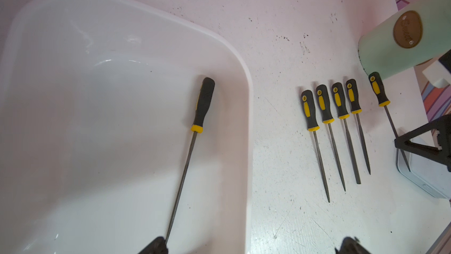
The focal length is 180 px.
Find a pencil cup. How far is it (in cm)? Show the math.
Position in the image: (436, 23)
Edges: (405, 7), (429, 59)
Size in pixels = √((429 − 405)² + (59 − 7)²) = 57 px
True size ≈ 9.7 cm
Depth = focal length × true size / size in pixels = 180 × 9.7 / 57 = 30.6 cm
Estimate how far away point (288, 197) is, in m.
0.261
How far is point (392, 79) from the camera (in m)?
0.444
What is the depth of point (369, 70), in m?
0.388
